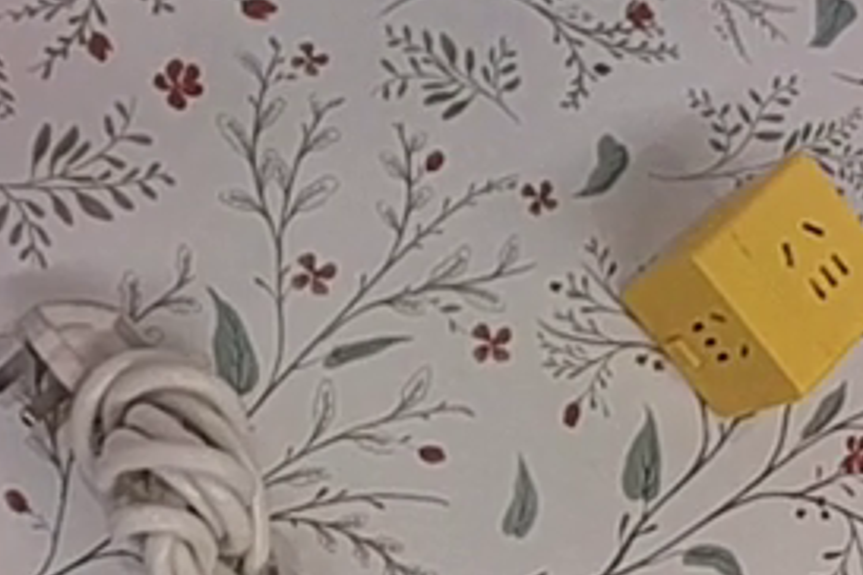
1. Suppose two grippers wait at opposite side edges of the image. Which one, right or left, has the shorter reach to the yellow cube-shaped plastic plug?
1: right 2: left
1
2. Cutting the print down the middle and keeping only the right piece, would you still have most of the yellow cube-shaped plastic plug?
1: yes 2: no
1
